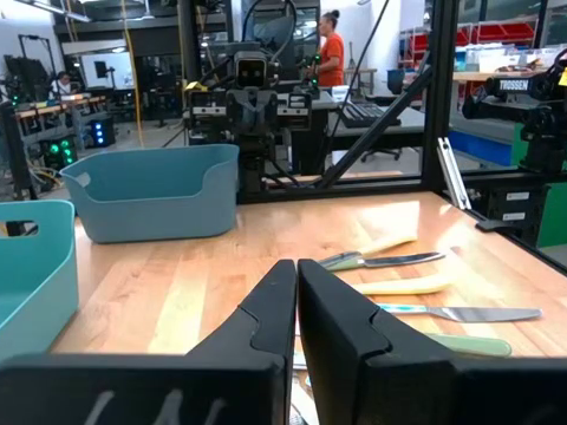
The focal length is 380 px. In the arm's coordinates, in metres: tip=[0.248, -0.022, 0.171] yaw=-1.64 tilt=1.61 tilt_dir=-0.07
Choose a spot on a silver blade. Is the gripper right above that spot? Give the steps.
Silver blade: pixel (467, 314)
Going straight down, the gripper lands: below the picture
Error right in the picture: about 0.190 m
Error up in the picture: about 0.248 m
Picture right, in the arm's axes = (cos(yaw), sin(yaw)) = (cos(-1.64), sin(-1.64)) = (-0.069, -0.998)
Picture up, in the arm's axes = (-sin(yaw), cos(yaw)) = (0.998, -0.069)
Move = error right * picture right + error up * picture up = 0.190 * (-0.069, -0.998) + 0.248 * (0.998, -0.069) = (0.234, -0.207) m
Target = tip + move = (0.248, -0.022) + (0.234, -0.207) = (0.482, -0.229) m
Distance to move = sqrt(0.234^2 + (-0.207)^2) = 0.312 m
Lined up (within 0.02 m)? 0.312 >= 0.02, so no
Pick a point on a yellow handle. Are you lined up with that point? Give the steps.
Yellow handle: pixel (422, 285)
Going straight down, the gripper lands: below the picture
Error right in the picture: about 0.165 m
Error up in the picture: about 0.301 m
Picture right, in the arm's axes = (cos(yaw), sin(yaw)) = (cos(-1.64), sin(-1.64)) = (-0.069, -0.998)
Picture up, in the arm's axes = (-sin(yaw), cos(yaw)) = (0.998, -0.069)
Move = error right * picture right + error up * picture up = 0.165 * (-0.069, -0.998) + 0.301 * (0.998, -0.069) = (0.289, -0.185) m
Target = tip + move = (0.248, -0.022) + (0.289, -0.185) = (0.537, -0.207) m
Distance to move = sqrt(0.289^2 + (-0.185)^2) = 0.343 m
Lined up (within 0.02 m)? 0.343 >= 0.02, so no
